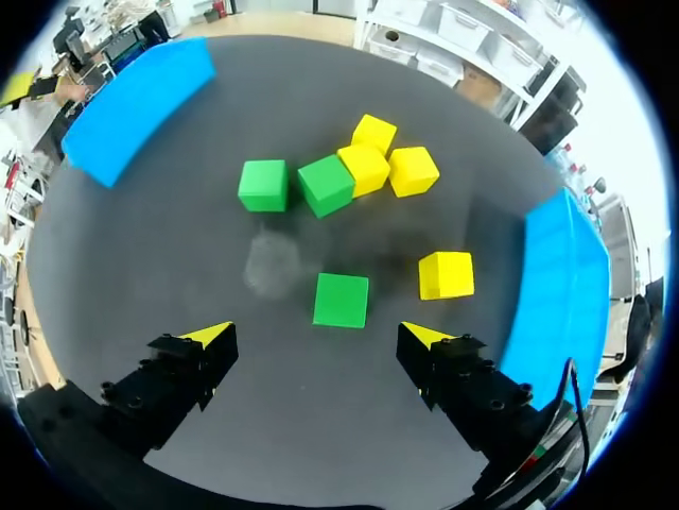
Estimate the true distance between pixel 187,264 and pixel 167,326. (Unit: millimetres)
Somewhere around 55 millimetres.
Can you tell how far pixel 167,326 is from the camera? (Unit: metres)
About 0.138 metres.
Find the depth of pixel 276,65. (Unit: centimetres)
The depth is 22.2 centimetres.
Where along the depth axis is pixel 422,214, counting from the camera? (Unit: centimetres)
Looks like 16.8 centimetres.
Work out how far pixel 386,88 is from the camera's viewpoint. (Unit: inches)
Approximately 8.3 inches.
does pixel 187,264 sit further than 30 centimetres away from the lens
No.
